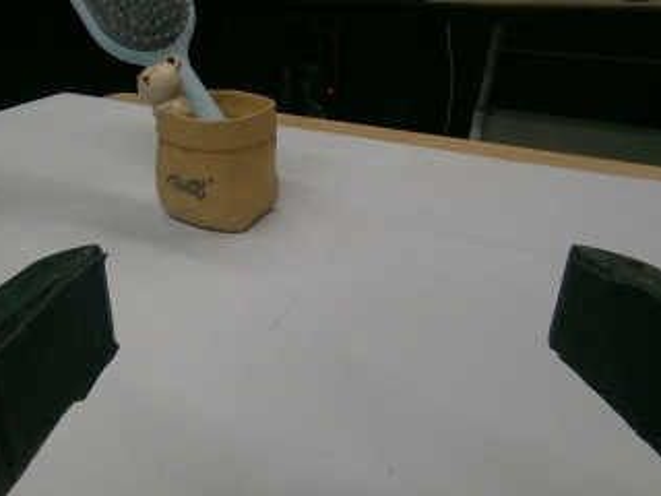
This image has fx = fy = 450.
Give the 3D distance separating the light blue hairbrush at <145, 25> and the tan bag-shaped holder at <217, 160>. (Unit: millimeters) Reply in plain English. Somewhere around 98 mm.
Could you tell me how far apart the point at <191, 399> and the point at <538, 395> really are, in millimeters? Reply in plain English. Roughly 144 mm in a straight line.
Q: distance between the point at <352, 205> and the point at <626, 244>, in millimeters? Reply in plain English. Best guess: 175 mm.
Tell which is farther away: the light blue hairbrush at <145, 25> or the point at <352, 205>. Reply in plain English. The point at <352, 205> lies farther out.
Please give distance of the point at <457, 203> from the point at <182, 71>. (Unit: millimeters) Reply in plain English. My estimate is 211 mm.
